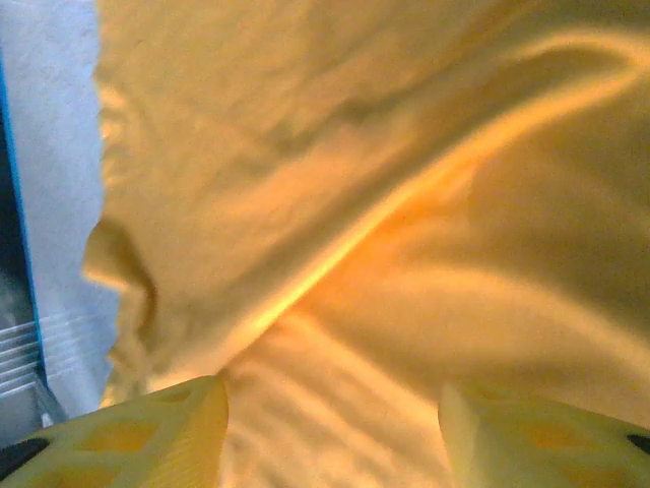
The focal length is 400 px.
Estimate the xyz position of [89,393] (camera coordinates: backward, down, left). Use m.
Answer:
(-0.454, 0.168, 0.273)

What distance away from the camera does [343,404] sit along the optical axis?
0.18 metres

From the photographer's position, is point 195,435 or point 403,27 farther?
point 403,27

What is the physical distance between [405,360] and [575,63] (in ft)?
0.36

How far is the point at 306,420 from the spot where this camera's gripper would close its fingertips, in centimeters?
12.3

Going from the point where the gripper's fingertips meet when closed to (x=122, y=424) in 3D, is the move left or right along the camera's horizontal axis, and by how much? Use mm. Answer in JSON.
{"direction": "left", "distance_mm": 39}

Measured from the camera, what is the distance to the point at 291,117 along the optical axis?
16.9 centimetres

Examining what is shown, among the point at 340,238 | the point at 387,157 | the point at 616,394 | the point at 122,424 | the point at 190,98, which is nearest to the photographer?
the point at 122,424

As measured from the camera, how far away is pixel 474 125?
0.384ft

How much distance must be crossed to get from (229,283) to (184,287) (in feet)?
0.17

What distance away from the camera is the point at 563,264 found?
112 mm

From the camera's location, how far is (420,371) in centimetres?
15.2

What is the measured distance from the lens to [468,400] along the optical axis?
76 millimetres

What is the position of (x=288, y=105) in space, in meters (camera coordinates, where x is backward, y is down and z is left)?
(-0.168, -0.061, 0.016)

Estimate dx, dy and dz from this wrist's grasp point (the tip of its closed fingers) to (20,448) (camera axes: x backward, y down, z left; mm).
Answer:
(31, -3, 50)

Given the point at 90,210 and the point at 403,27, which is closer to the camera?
the point at 403,27

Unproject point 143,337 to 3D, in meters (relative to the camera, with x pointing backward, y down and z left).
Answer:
(-0.306, 0.069, 0.142)

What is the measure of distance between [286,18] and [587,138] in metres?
0.12

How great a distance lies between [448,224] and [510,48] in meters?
0.05

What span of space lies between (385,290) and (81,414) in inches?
20.38

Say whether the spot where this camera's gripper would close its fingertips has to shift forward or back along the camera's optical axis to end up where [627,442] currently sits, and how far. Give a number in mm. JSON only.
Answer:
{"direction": "back", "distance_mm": 32}

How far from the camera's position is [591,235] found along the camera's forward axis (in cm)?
10.5

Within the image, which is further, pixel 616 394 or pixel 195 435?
pixel 616 394

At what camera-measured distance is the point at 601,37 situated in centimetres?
9.7

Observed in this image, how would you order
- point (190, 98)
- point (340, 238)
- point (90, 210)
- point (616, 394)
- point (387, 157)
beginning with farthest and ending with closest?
point (90, 210) > point (190, 98) > point (340, 238) > point (387, 157) > point (616, 394)

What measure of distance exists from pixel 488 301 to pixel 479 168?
4.3 cm

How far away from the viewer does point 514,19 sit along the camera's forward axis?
108mm
